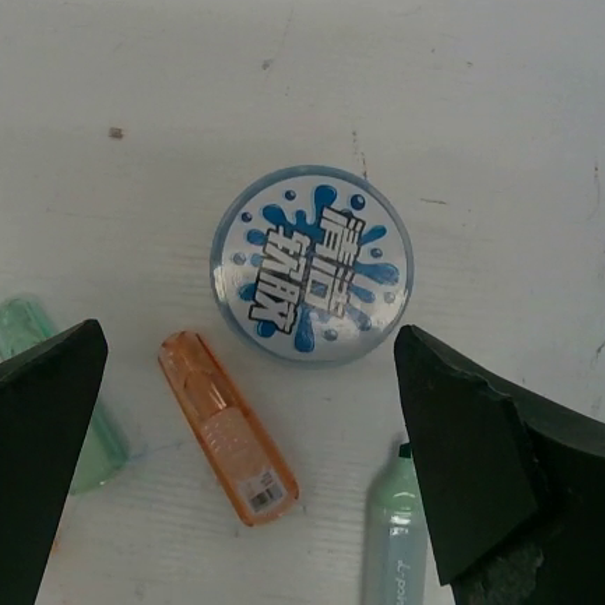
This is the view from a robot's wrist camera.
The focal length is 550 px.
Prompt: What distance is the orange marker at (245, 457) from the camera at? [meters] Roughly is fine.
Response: 0.22 meters

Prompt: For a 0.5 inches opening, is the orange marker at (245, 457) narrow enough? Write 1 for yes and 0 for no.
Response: 0

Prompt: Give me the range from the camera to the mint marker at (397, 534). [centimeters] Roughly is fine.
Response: 22 centimeters

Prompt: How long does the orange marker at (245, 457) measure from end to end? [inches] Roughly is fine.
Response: 3 inches

